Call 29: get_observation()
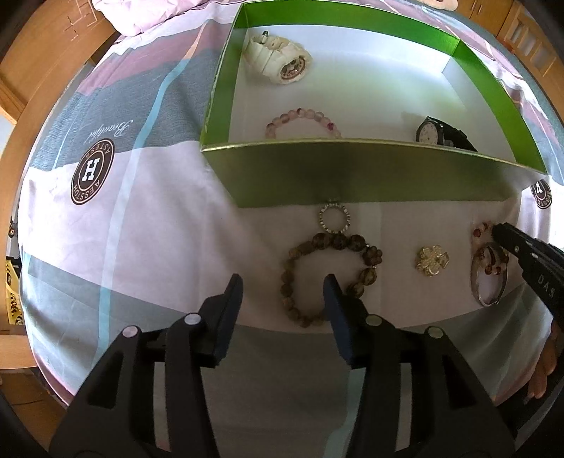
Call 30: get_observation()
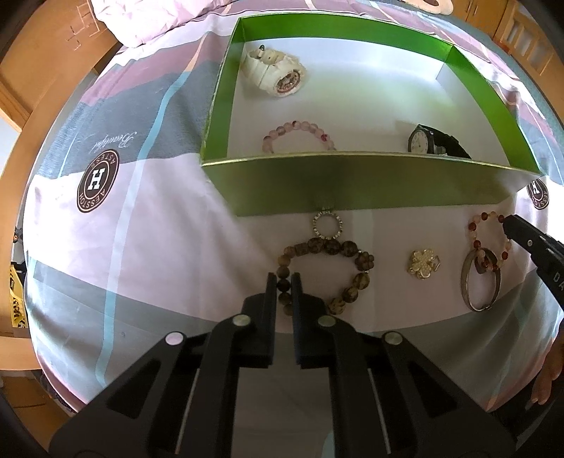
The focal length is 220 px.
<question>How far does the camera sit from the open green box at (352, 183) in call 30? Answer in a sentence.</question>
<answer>The distance from the camera to the open green box at (352, 183) in call 30 is 11.5 centimeters.</answer>
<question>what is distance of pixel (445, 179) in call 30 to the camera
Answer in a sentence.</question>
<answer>Pixel (445, 179) in call 30 has a depth from the camera of 10.6 centimeters.</answer>
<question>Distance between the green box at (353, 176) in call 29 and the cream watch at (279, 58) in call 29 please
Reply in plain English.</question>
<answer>Straight-line distance, the green box at (353, 176) in call 29 to the cream watch at (279, 58) in call 29: 12.6 centimeters.</answer>
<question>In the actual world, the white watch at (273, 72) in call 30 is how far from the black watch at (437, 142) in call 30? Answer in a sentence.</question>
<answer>As the crow flies, the white watch at (273, 72) in call 30 to the black watch at (437, 142) in call 30 is 16.2 centimeters.</answer>
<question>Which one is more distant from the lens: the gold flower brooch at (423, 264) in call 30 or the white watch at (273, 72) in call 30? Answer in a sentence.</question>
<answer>Of the pair the gold flower brooch at (423, 264) in call 30 and the white watch at (273, 72) in call 30, the one farther out is the white watch.</answer>
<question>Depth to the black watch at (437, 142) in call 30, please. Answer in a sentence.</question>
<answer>From the lens, the black watch at (437, 142) in call 30 is about 15.1 centimeters away.</answer>
